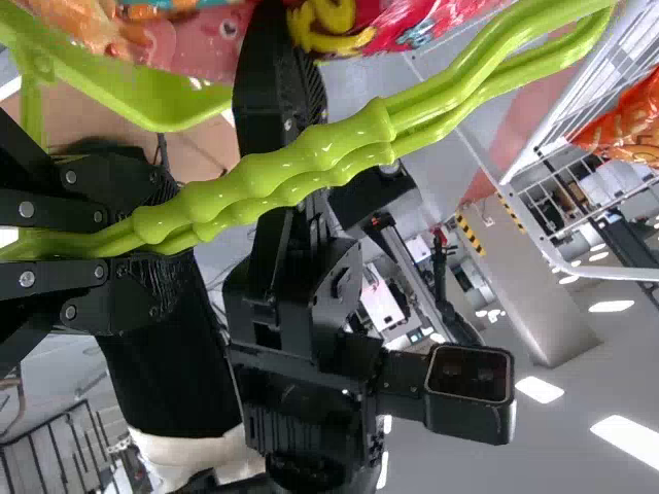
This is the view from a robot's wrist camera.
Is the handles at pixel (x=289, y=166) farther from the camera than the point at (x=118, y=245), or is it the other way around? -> The point at (x=118, y=245)
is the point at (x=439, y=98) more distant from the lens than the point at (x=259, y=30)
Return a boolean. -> False
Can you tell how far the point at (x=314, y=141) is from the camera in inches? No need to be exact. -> 5 inches
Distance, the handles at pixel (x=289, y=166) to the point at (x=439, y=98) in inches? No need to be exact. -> 2 inches
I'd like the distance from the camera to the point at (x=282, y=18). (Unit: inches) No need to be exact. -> 7 inches
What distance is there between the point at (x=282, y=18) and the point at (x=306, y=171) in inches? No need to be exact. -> 3 inches
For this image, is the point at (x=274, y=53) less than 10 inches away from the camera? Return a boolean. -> True
